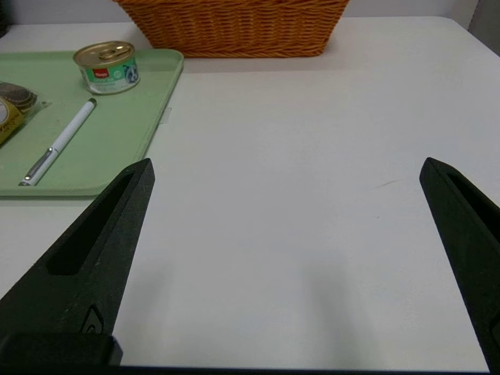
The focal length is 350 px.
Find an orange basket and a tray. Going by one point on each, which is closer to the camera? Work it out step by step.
Orange basket: pixel (237, 22), depth ≈ 40.4 cm
Tray: pixel (125, 134), depth ≈ 31.8 cm
Comparison: 31.8 < 40.4
Closer: tray
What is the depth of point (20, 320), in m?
0.058
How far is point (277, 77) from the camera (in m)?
0.400
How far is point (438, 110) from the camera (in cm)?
34.2
